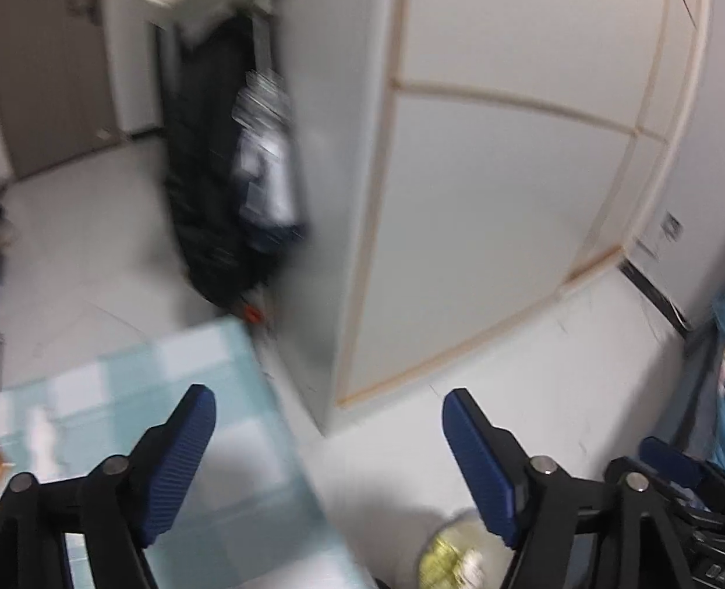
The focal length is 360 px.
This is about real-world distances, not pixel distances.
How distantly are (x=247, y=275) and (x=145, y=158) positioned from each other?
1.65m

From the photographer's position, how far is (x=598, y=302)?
1204mm

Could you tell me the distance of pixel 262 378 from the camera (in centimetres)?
34.2

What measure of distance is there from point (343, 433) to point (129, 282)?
802 mm

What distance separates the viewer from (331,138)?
375mm

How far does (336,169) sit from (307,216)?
10.4 centimetres

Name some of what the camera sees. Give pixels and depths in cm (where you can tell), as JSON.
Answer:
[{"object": "trash bin", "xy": [461, 563]}, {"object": "table", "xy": [211, 371], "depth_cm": 33.7}]

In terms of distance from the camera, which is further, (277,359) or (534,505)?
(277,359)

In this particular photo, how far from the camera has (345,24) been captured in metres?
0.28

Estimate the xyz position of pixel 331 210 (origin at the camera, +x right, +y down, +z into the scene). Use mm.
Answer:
(-36, -101, 427)

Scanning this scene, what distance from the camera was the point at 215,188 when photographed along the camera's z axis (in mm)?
454

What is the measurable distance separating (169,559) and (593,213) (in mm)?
1084

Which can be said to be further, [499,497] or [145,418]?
[145,418]

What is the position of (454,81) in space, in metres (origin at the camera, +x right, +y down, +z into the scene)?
(0.102, -0.223, 0.323)

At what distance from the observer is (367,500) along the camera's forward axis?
2.102 ft

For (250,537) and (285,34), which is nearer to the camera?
(250,537)

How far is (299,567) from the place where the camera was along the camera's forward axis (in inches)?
8.72

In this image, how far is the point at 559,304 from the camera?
115.4cm
